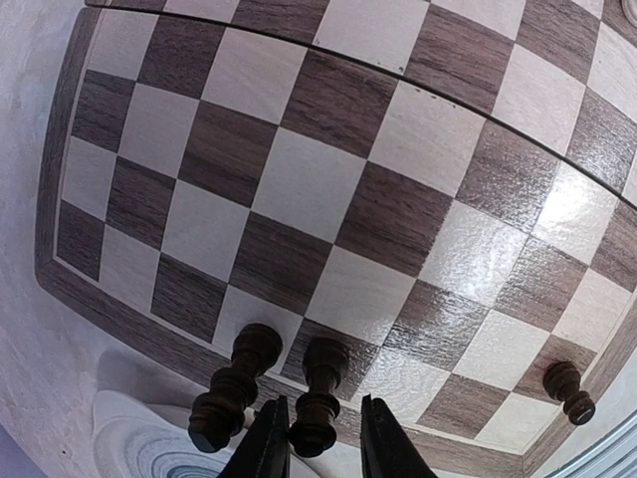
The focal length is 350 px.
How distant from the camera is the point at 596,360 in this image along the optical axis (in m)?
0.112

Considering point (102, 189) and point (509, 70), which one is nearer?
point (509, 70)

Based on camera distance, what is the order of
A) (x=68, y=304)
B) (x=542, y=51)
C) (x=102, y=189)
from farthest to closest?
1. (x=68, y=304)
2. (x=102, y=189)
3. (x=542, y=51)

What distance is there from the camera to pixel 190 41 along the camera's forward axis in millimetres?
106

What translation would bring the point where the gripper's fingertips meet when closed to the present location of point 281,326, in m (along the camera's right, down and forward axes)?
(-0.016, -0.018, 0.034)

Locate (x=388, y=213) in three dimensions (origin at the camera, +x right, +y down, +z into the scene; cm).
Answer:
(2.2, -0.8, 11.2)

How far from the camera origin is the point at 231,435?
0.085 metres

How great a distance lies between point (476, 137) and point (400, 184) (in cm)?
2.9

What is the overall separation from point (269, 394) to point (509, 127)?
13.7 centimetres

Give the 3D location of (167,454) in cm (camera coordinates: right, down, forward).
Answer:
(-9.8, 13.9, 18.3)

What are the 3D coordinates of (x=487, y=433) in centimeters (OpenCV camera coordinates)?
(7.5, 8.7, 12.8)

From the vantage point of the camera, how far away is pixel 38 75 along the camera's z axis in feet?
0.476

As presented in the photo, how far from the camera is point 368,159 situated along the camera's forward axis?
0.109 m

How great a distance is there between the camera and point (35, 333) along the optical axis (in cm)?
19.3

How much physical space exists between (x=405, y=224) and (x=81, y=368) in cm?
22.7

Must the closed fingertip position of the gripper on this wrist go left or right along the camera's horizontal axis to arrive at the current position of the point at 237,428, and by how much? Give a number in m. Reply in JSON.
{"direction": "left", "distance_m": 0.024}

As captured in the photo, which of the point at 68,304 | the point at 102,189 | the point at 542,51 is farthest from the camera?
the point at 68,304

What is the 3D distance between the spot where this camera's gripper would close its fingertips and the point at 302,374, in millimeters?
40

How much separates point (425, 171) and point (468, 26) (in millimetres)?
52

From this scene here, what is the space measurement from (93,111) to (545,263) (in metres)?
0.185

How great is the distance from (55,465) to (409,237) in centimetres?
42.8

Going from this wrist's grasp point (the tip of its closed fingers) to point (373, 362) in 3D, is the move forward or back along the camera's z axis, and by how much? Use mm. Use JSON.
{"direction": "forward", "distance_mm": 32}

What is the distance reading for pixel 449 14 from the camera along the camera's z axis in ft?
0.303

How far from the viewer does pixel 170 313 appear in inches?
5.34

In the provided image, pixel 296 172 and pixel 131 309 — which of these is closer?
pixel 296 172

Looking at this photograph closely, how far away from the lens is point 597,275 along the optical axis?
0.342ft

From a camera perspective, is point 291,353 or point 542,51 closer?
point 542,51
